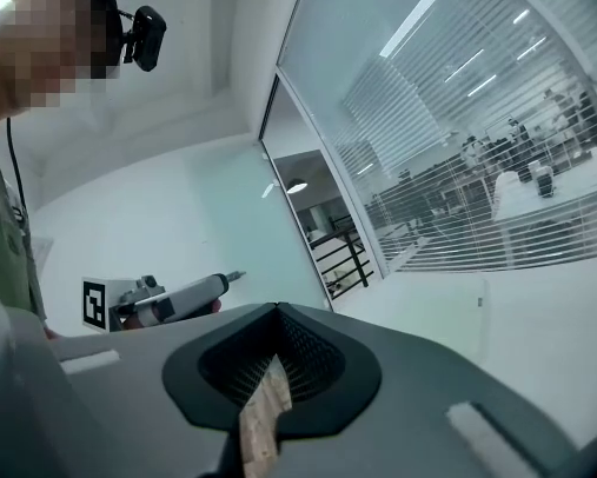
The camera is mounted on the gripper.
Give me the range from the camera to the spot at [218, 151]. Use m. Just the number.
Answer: 1.61
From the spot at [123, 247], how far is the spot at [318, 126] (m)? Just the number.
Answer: 1.96
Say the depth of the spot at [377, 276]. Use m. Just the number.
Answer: 1.00
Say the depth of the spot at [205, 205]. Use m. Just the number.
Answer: 1.52
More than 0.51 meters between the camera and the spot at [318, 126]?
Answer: yep
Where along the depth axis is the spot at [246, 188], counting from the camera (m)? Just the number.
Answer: 1.68
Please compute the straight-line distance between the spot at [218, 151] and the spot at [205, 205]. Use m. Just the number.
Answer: 0.62
